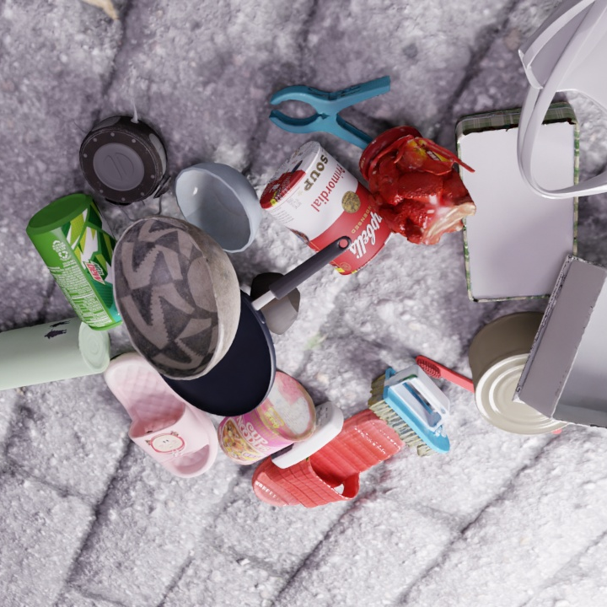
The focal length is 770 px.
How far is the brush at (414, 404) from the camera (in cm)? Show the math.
Edge pixels: (375, 378), (449, 449)
Actual size across the line of sight ~ 12.8 cm
Size in the image = sqrt((449 - 375)**2 + (449 - 378)**2) = 103 px
Distance from the camera = focal length * actual size / size in the image = 770 * 12.8 / 103 = 95.7 cm
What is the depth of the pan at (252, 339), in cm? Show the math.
Edge pixels: (351, 240), (194, 406)
Actual size across the line of sight ~ 25.9 cm
Size in the image = sqrt((351 - 194)**2 + (406 - 240)**2) = 228 px
Distance from the camera = focal length * actual size / size in the image = 770 * 25.9 / 228 = 87.5 cm
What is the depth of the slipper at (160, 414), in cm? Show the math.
Edge pixels: (105, 371), (211, 466)
Actual size across the line of sight ~ 19.3 cm
Size in the image = sqrt((211 - 105)**2 + (466 - 371)**2) = 142 px
Distance from the camera = focal length * actual size / size in the image = 770 * 19.3 / 142 = 104.7 cm
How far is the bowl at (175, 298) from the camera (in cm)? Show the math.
Edge pixels: (175, 218), (175, 380)
Actual size across the line of sight ~ 17.4 cm
Size in the image = 380 - 218 = 162 px
Distance from the camera = focal length * actual size / size in the image = 770 * 17.4 / 162 = 82.7 cm
